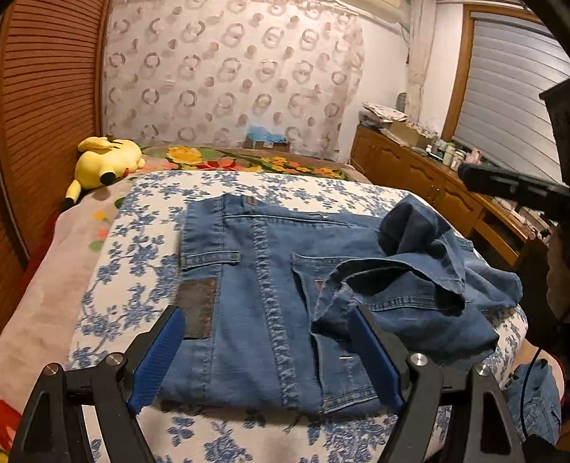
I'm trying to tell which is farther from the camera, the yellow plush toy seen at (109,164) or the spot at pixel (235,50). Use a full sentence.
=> From the camera's viewpoint, the farther of the yellow plush toy seen at (109,164) and the spot at pixel (235,50) is the spot at pixel (235,50).
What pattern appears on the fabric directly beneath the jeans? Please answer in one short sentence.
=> The fabric has a blue floral pattern on a white background.
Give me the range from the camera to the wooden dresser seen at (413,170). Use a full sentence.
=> The camera's distance to the wooden dresser seen at (413,170) comes out to 64.8 inches.
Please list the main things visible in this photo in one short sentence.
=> The photo shows a pair of jeans, floral fabric, a yellow plush toy, a wooden cabinet, a curtain, window blinds and black and blue grippers.
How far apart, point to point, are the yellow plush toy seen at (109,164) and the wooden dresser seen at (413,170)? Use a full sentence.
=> The segment joining the yellow plush toy seen at (109,164) and the wooden dresser seen at (413,170) has a length of 73.2 inches.
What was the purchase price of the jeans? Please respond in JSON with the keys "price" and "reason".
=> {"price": null, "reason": "The price of the jeans cannot be determined from the photo."}
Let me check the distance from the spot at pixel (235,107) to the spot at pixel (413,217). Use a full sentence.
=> The segment joining the spot at pixel (235,107) and the spot at pixel (413,217) has a length of 77.7 inches.
